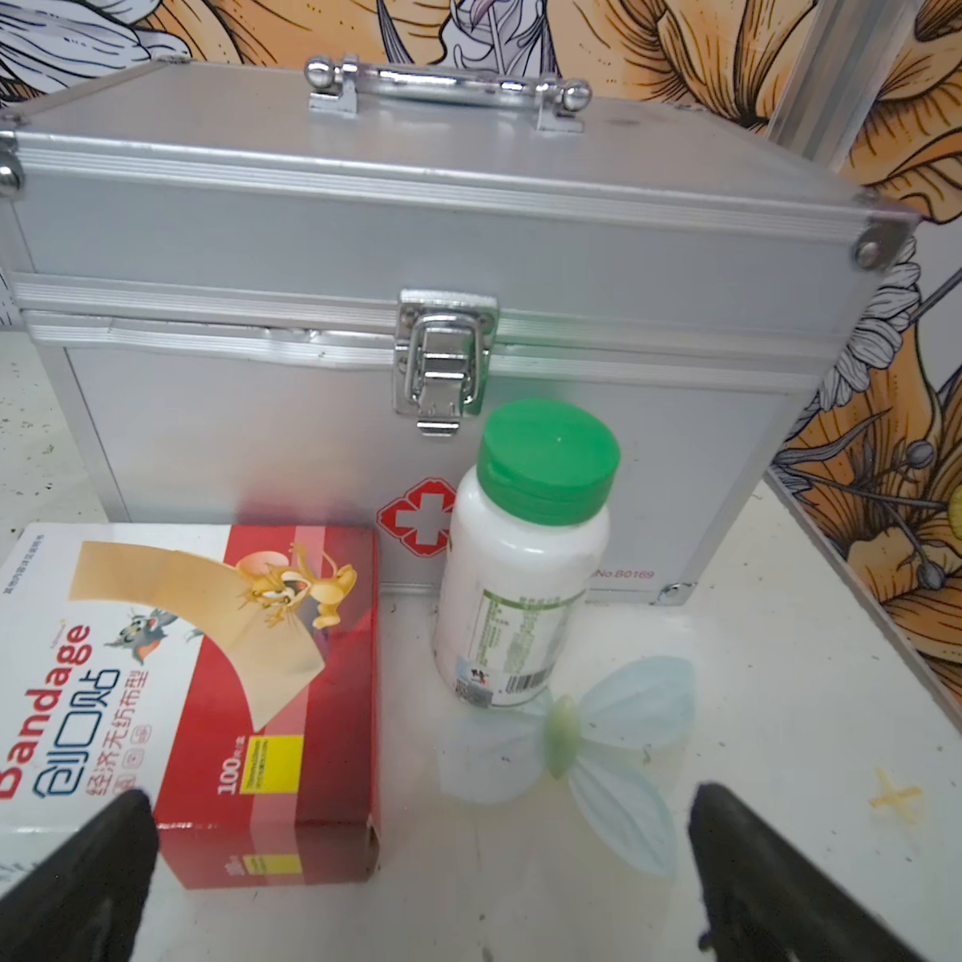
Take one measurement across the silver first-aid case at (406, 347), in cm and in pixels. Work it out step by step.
Real span ≈ 16.2 cm
Opposite edges: (379, 508), (453, 70)
Apparent span = √((453 - 379)² + (508 - 70)²) = 444 px
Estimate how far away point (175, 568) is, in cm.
19.1
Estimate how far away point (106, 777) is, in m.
0.141
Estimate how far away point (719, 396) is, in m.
0.180
